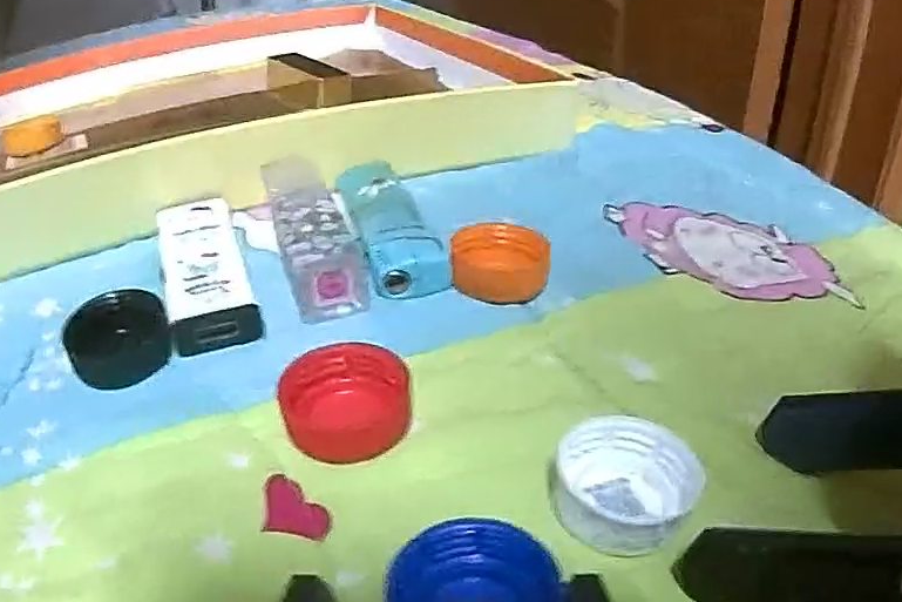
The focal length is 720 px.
[request] In an unmirrored copy of the camera image, which side of the white cap at x=625, y=484 would the red cap at x=344, y=401 appear on: left or right?
[reply] left
[request] If the wrist camera rolled 180 degrees about its lens axis, on which side of the red cap at x=344, y=401 would the white cap at x=625, y=484 appear, right or left?
[reply] left
